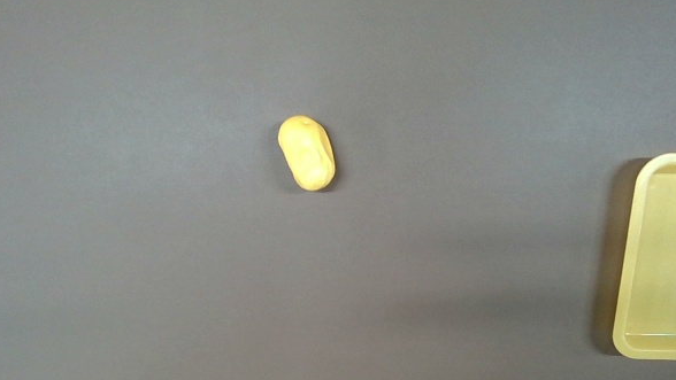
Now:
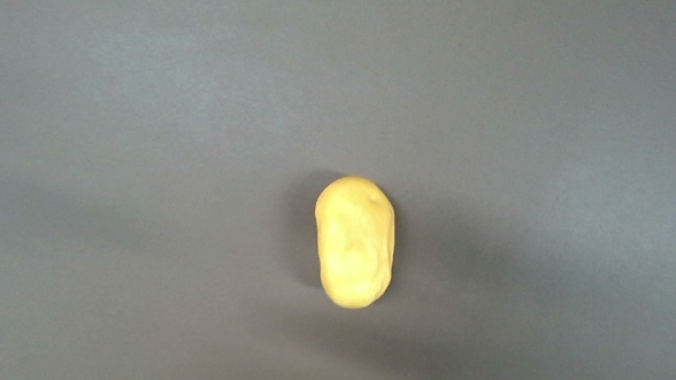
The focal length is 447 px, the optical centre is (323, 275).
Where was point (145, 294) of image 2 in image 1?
[205, 233]
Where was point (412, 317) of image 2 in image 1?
[361, 191]
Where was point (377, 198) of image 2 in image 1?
[308, 122]
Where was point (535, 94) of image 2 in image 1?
[378, 38]
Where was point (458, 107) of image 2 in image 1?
[339, 61]
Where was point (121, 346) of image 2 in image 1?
[201, 270]
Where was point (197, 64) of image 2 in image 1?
[193, 91]
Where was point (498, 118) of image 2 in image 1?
[363, 59]
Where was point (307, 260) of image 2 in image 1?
[288, 178]
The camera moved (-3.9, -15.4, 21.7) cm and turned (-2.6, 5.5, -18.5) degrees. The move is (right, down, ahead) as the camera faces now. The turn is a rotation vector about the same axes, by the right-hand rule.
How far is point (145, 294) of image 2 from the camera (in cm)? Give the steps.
Same point in image 1: (205, 233)
Lens distortion: small
With the camera's turn undone = (205, 233) rotated by (2.6, -5.5, 18.5) degrees = (181, 168)
Disparity in y = 168 - 294 = -126 px
Pixels from centre = 168 - 275 = -107 px
Depth = (focal length * move down - pixels from centre * move ahead) / disparity = (447 * (-15.4) - (-107) * 21.7) / (-126) = (-6883.8 - (-2321.9)) / (-126) = -4561.9 / (-126) = 36.2 cm
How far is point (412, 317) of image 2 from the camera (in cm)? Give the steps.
Same point in image 1: (361, 191)
Lens distortion: small
With the camera's turn undone = (361, 191) rotated by (2.6, -5.5, 18.5) degrees = (347, 180)
Disparity in y = 180 - 317 = -137 px
Pixels from centre = 180 - 275 = -95 px
Depth = (focal length * move down - pixels from centre * move ahead) / disparity = (447 * (-15.4) - (-95) * 21.7) / (-137) = (-6883.8 - (-2061.5)) / (-137) = -4822.3 / (-137) = 35.2 cm
